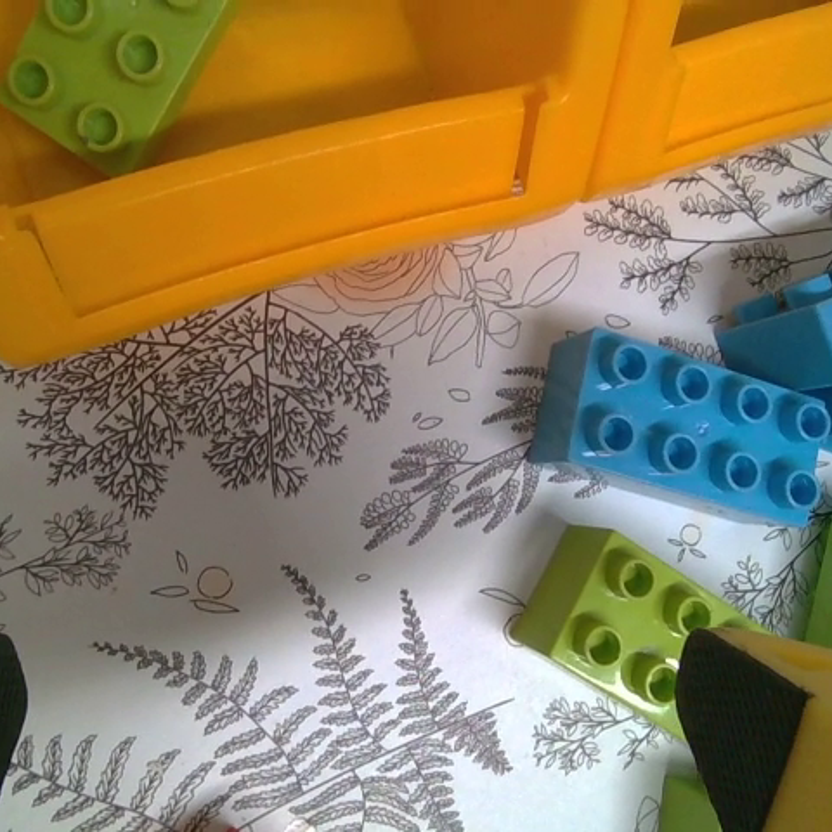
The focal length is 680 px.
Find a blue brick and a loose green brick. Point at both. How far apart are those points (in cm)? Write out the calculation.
Blue brick: at (685, 425), depth: about 15.3 cm
Loose green brick: at (616, 624), depth: about 14.5 cm
Offset in the image plane: about 4.7 cm
Depth offset = 15.3 - 14.5 = 0.8 cm
Straight-line distance = sqrt(offset in the image plane^2 + depth offset^2) = sqrt(4.7^2 + 0.8^2) = 4.8 cm
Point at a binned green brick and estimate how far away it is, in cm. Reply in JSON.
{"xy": [113, 70], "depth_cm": 13.6}
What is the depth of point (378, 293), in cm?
16.3
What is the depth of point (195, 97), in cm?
15.6
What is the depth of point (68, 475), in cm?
14.6
